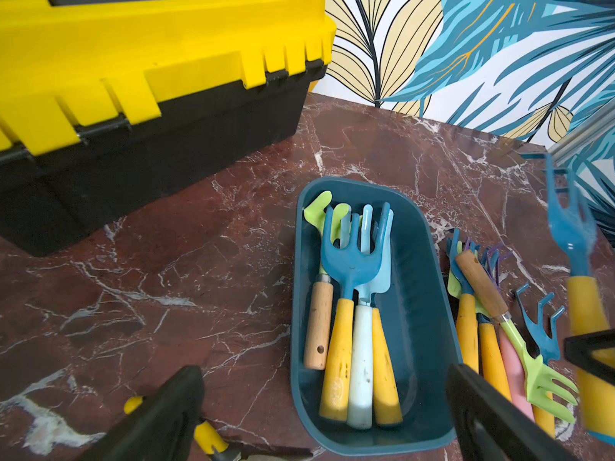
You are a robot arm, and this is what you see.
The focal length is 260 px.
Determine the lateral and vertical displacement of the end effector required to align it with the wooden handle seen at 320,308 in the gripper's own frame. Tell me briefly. Move the gripper 3 mm left and 101 mm down.
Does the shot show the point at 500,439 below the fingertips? Yes.
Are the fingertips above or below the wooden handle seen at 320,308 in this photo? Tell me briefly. In the photo, the fingertips are below the wooden handle seen at 320,308.
